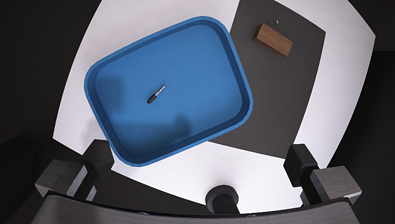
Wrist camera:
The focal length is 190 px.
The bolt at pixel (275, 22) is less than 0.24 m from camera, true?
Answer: nope
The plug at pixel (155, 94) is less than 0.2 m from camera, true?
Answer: nope
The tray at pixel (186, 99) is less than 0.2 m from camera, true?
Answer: nope
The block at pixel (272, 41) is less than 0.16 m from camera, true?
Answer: nope
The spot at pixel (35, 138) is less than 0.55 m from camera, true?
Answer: nope
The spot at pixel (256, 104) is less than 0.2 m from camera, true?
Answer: nope
